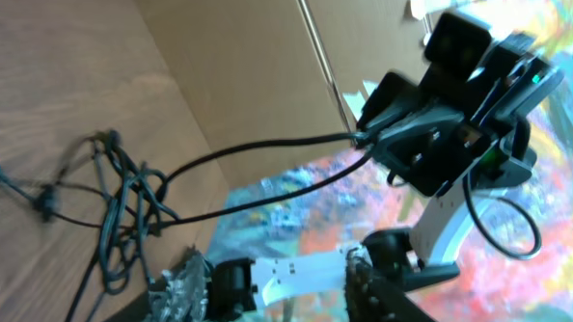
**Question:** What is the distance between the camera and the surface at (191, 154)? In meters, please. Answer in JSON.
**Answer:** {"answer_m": 0.880}

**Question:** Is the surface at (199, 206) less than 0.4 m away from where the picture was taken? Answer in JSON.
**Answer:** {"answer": false}

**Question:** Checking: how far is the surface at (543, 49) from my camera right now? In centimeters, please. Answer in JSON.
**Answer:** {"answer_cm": 93.3}

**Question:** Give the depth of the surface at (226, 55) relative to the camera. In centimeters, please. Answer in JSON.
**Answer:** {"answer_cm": 93.0}

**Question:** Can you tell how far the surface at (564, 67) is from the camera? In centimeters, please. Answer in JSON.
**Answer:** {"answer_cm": 95.4}

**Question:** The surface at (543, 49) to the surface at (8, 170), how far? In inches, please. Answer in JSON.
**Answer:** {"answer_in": 50.4}

